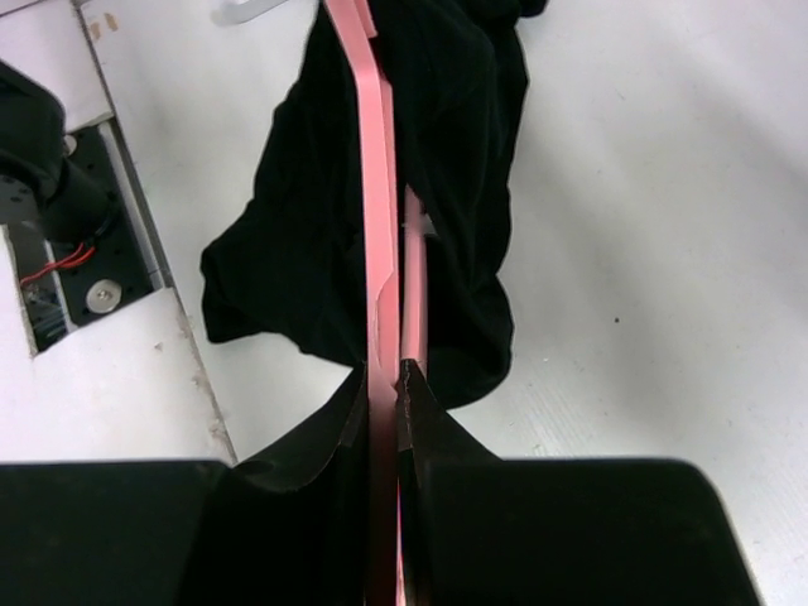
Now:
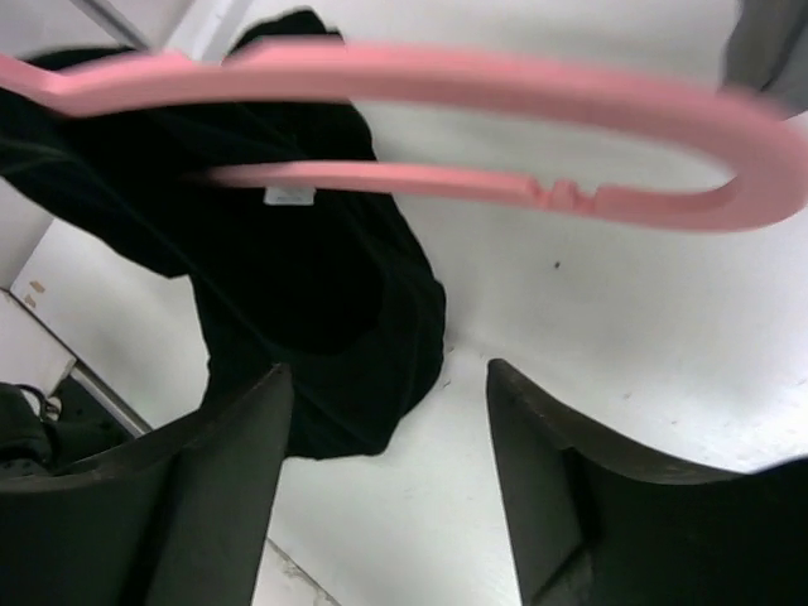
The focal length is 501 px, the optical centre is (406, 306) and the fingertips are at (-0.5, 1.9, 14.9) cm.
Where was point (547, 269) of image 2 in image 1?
[607, 319]
